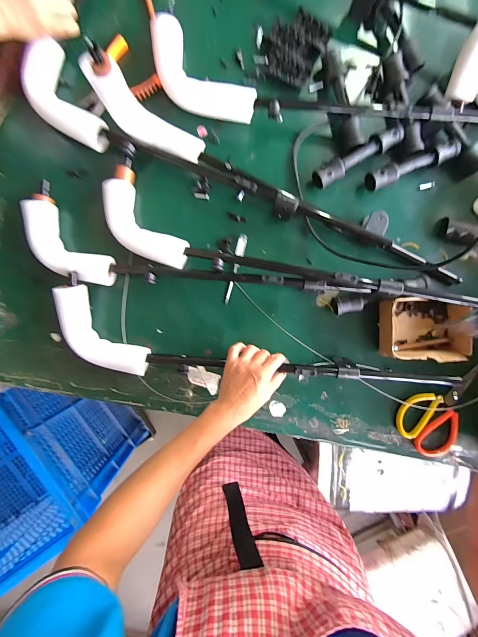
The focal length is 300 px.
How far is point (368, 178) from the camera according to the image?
1.743 ft

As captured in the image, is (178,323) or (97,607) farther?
(178,323)

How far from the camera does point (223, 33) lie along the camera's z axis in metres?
0.532

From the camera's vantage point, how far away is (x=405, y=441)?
0.553 m

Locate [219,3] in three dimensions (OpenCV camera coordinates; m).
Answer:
(-0.035, -0.558, 0.533)

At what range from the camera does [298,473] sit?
68.5 cm

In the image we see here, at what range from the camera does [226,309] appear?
0.546 metres

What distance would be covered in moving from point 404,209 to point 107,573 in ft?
2.316

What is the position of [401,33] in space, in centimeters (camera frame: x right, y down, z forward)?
(28.2, -49.5, 52.3)

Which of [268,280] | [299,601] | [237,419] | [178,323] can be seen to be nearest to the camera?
[299,601]

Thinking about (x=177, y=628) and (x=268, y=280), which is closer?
(x=177, y=628)

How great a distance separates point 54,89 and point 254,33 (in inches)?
14.25

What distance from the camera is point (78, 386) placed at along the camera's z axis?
53.0 centimetres

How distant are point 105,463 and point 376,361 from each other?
765mm

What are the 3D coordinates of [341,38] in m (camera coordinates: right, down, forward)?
(0.196, -0.534, 0.574)

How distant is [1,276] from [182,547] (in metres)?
0.562

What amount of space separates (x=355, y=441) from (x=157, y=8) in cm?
84.7

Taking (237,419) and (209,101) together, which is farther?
(209,101)

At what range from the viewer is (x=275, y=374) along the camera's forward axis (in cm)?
48.8

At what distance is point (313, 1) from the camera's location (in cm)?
52.6

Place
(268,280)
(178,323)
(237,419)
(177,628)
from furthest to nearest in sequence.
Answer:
(178,323) → (268,280) → (237,419) → (177,628)

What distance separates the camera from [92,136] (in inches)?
19.50

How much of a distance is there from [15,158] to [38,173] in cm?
5.9
